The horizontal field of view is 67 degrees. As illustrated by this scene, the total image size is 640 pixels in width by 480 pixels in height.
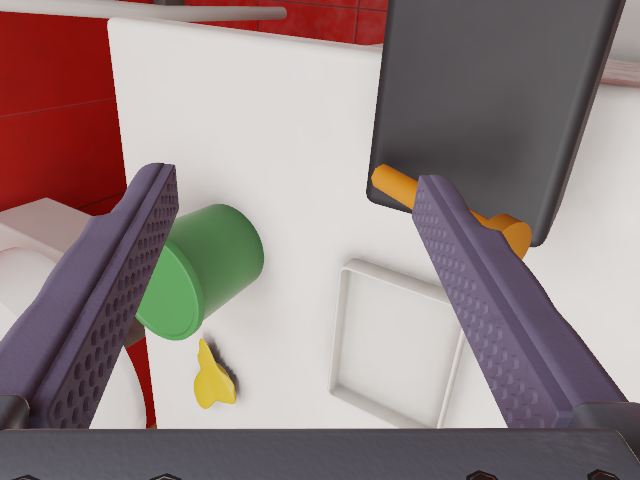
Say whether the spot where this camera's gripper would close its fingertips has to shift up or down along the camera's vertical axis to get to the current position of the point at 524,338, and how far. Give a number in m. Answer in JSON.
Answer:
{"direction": "down", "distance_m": 0.036}

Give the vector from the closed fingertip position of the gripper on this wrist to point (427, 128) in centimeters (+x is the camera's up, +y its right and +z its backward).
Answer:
(5.1, 7.3, -12.9)

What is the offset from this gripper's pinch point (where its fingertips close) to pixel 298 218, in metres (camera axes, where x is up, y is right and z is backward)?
(0.005, -0.014, -0.312)

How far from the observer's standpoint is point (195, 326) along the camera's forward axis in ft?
1.468

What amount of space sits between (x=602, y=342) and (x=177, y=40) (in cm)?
45.9

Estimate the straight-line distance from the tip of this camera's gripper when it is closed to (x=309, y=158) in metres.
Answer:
0.285

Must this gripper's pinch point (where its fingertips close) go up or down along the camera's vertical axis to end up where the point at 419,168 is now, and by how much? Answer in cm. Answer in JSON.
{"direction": "up", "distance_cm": 2.9}

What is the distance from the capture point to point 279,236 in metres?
0.502

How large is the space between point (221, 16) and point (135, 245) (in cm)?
99.3

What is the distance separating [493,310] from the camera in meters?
0.106

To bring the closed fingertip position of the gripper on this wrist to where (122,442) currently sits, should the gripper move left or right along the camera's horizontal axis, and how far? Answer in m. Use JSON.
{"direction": "left", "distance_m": 0.017}

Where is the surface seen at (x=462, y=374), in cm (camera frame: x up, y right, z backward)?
(-12.3, 13.1, -44.7)

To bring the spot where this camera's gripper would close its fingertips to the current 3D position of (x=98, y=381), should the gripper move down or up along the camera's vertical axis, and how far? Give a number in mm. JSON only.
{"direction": "down", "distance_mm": 44}

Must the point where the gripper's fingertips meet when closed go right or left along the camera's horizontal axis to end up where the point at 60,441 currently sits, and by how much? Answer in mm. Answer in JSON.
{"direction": "left", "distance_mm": 24}

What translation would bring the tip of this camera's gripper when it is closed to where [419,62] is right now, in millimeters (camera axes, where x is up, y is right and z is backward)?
(87, 65, -117)

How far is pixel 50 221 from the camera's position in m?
1.193

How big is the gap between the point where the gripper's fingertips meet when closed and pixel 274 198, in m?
0.322

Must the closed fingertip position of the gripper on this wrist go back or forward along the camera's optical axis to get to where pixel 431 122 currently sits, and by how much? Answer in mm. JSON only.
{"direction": "forward", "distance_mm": 127}

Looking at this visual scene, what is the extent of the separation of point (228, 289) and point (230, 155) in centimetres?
13.6

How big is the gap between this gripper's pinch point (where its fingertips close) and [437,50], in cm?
16.1
